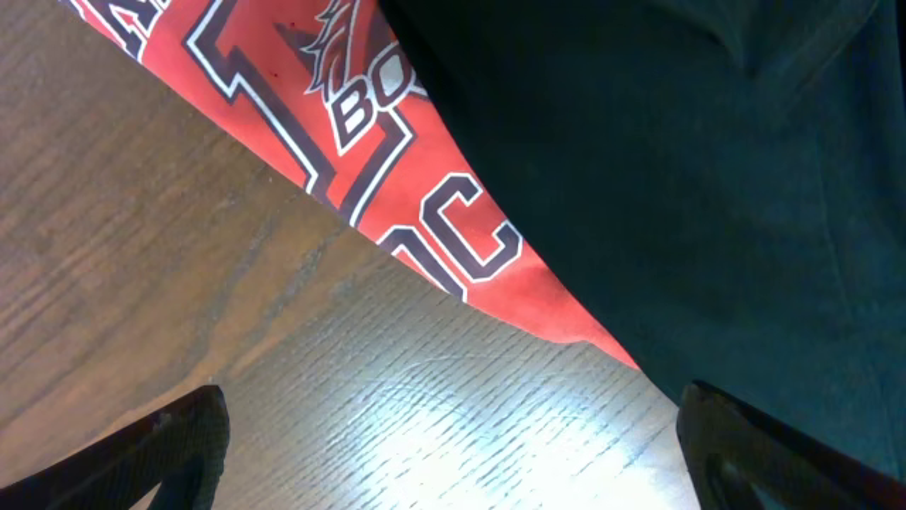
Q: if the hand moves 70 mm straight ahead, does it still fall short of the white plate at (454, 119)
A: No white plate in view, so I can't say.
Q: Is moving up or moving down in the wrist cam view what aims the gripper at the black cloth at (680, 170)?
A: Up
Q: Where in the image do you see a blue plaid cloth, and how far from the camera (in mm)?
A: I don't see the blue plaid cloth anywhere in the frame.
